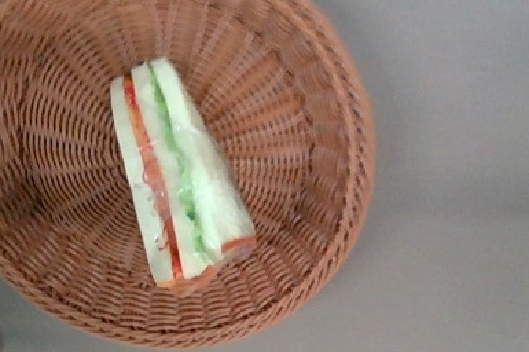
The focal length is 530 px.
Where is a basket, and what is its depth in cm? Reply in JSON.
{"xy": [100, 4], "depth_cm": 35.7}
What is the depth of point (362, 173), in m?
0.35
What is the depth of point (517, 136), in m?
0.39
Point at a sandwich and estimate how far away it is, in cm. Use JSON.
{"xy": [193, 217], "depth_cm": 30.6}
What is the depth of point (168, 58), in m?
0.37
